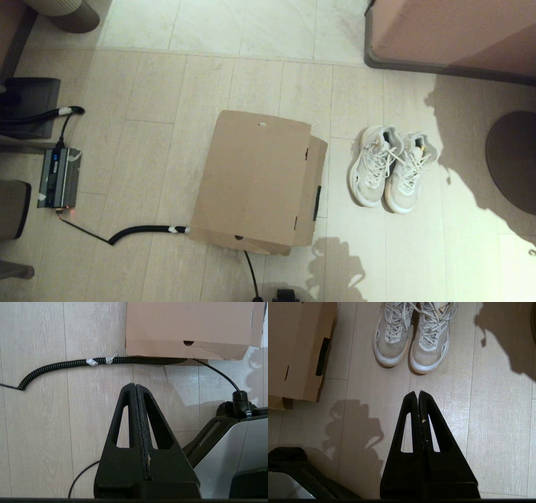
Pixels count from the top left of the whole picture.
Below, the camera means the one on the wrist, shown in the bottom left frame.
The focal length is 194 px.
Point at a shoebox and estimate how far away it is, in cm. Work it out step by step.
Pixel: (189, 318)
Opposite edges: (126, 324), (263, 324)
Size in pixels = 263 − 126 = 137 px
Real size ≈ 35.1 cm
Distance = focal length × real size ÷ size in pixels = 194 × 35.1 ÷ 137 = 49.7 cm
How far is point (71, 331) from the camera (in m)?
0.599
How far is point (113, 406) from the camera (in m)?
0.610
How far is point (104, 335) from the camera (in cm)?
60.0
